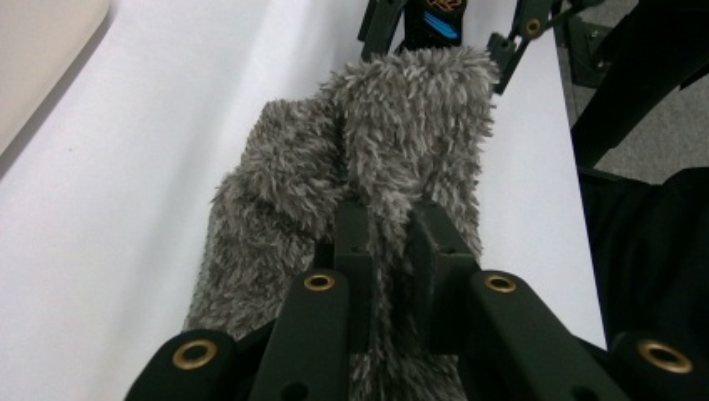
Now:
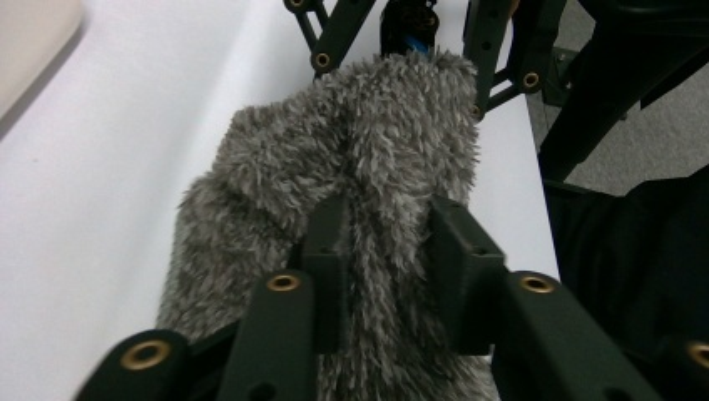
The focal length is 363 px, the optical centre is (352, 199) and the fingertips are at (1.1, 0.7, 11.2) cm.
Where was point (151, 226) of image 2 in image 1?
[182, 216]
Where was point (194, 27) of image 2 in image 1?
[220, 12]
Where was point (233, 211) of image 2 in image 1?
[259, 206]
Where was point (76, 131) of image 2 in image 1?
[107, 120]
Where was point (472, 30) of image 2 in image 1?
[522, 12]
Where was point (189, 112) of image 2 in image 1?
[217, 101]
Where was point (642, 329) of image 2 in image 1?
[676, 324]
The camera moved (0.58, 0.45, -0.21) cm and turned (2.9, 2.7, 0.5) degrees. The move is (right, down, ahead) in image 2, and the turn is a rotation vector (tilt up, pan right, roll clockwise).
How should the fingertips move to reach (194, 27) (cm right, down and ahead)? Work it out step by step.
In image 1: (220, 12)
Lens distortion: small
With the camera's turn undone = (220, 12) rotated by (-2.9, -2.7, -0.5) degrees = (202, 33)
Disparity in x = 202 − 194 = 8 px, too small to triangulate
Estimated depth ≈ 23.4 cm
Right of the camera ≈ -10.3 cm
Down from the camera ≈ -11.2 cm
From the fingertips = (right, down, depth) − fingertips = (-10.3, -11.2, 23.4) − (1.1, 0.7, 11.2) = (-11.4, -11.9, 12.2) cm
Is that point where the fingertips would close? no
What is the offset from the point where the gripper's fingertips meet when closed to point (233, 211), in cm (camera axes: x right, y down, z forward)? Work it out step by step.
In image 1: (259, 206)
Lens distortion: small
With the camera's turn undone = (259, 206) rotated by (-2.9, -2.7, -0.5) degrees = (240, 226)
Disparity in y = 226 − 211 = 15 px
Pixels from centre = 226 − 199 = 27 px
Depth = (focal length × move down − pixels from centre × move ahead) / disparity = (363 × 0.45 − 27 × (-0.21)) / 15 = (163.35 − (-5.67)) / 15 = 169.02 / 15 = 11.3 cm
Right of the camera = (x − centre x) × depth / focal length = (233 − 352) × 11.3 / 363 = -3.7 cm
Down from the camera = (y − centre y) × depth / focal length = (211 − 199) × 11.3 / 363 = 0.4 cm
From the fingertips = (right, down, depth) − fingertips = (-3.7, 0.4, 11.3) − (1.1, 0.7, 11.2) = (-4.8, -0.3, 0.1) cm
Is that point where the fingertips would close? maybe
